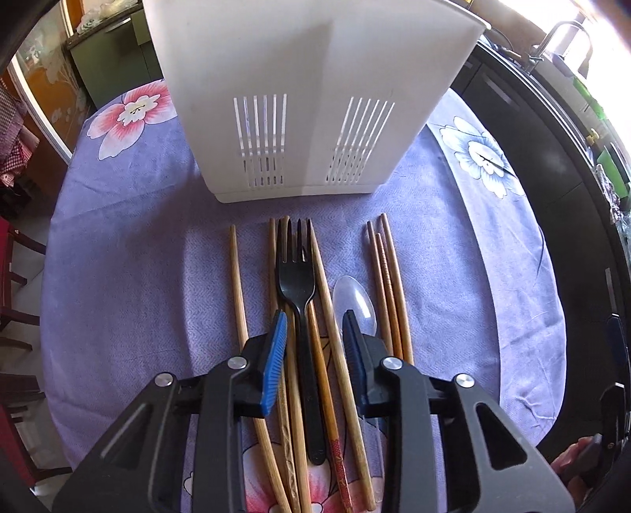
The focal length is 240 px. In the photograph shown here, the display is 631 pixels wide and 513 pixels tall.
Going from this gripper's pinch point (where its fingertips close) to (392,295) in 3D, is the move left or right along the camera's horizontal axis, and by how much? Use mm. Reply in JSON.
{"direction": "right", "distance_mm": 56}

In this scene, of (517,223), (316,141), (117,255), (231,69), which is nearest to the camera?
(231,69)

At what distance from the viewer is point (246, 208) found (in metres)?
0.173

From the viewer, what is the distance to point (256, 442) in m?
0.122

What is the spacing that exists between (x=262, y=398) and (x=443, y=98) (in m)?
0.423

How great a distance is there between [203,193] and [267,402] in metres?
0.162

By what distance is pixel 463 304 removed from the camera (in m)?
0.170

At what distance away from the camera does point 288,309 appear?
0.151 m

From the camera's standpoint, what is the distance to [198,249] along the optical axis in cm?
15.8

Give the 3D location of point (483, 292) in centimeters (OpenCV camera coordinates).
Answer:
(15.1, 3.0, 17.6)

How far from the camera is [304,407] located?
0.133 metres

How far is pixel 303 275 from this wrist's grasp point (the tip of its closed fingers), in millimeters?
36

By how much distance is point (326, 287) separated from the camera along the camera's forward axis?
158 mm

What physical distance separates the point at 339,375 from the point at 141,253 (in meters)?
0.167

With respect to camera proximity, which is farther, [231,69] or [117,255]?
[117,255]

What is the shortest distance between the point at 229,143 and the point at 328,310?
0.380 feet

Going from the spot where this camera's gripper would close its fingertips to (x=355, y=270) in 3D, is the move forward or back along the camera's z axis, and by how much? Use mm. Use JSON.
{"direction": "forward", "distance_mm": 39}

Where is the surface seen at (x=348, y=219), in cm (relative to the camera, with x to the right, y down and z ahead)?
(2.7, -3.0, 18.0)

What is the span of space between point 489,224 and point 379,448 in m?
0.230

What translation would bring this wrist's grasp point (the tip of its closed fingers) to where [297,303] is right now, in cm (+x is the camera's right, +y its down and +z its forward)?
(-1.0, -0.7, 1.9)

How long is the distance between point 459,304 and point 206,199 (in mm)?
218

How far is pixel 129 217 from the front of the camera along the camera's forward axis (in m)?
0.159

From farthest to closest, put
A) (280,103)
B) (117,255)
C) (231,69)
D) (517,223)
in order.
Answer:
(517,223)
(117,255)
(280,103)
(231,69)

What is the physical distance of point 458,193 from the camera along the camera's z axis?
208 mm

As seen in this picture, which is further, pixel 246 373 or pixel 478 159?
pixel 478 159

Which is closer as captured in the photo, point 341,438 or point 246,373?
point 246,373

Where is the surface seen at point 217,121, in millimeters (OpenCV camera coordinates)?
(-46, -65, 96)
